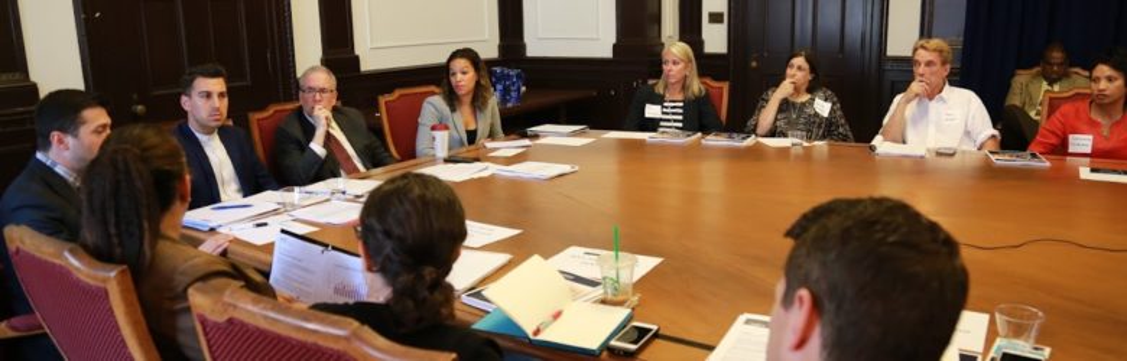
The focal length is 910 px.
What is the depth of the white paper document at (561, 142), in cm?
403.9
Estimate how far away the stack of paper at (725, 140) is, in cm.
388.4
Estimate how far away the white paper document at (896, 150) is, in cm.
350.8
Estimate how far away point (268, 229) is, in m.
2.551
